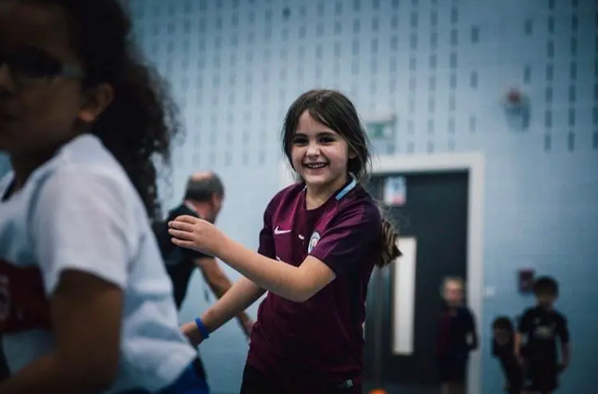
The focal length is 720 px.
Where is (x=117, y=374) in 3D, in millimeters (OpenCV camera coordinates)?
(-159, 155, 632)

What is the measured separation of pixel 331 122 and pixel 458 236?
12.2ft

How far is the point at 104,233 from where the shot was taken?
589 millimetres

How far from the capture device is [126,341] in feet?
2.16

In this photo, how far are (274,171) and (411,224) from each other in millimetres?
1076

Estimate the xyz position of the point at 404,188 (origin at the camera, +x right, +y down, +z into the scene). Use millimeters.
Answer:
(768, -60, 5274)

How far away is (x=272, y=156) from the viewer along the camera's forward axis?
5.38 m

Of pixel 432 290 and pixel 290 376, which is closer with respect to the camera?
pixel 290 376

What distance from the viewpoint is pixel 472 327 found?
4695 millimetres

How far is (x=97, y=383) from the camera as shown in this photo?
60 cm

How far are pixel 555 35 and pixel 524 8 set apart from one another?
29 centimetres

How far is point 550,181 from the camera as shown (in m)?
4.72

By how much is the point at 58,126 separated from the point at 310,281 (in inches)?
28.0

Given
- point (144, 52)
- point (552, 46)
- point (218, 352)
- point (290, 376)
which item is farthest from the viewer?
point (552, 46)

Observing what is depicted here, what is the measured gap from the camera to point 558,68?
4766 millimetres

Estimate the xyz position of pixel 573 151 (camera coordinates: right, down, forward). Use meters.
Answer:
(1.78, -0.30, 4.67)

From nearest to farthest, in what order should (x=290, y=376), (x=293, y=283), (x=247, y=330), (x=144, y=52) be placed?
(x=144, y=52), (x=293, y=283), (x=290, y=376), (x=247, y=330)

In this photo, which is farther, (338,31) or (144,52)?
(338,31)

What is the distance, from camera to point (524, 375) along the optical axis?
447 cm

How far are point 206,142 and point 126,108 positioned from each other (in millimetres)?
4834

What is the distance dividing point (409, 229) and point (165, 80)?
453 centimetres

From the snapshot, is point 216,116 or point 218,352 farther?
point 216,116

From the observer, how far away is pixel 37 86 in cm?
66
